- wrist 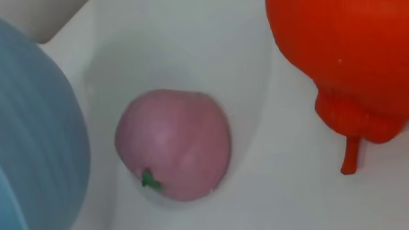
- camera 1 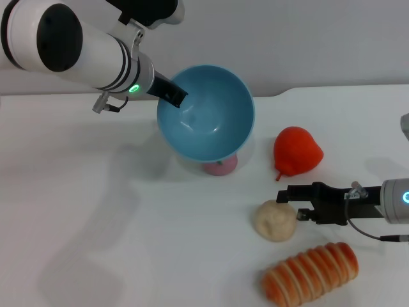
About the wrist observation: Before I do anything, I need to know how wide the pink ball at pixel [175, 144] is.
0.063 m

